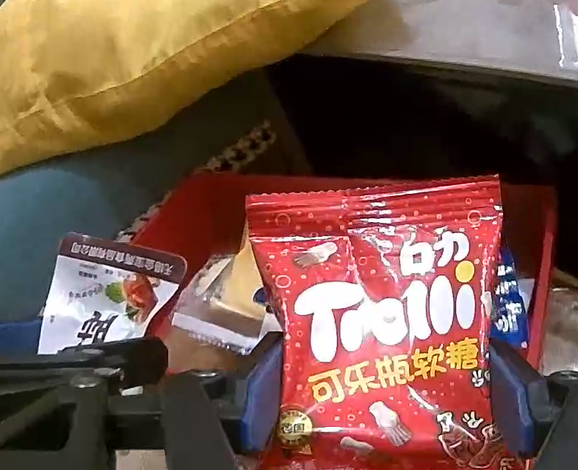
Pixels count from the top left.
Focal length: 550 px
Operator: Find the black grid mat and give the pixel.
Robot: Not visible.
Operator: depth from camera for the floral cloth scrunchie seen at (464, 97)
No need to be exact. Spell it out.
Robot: Floral cloth scrunchie not found.
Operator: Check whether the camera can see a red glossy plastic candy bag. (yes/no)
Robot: Yes.
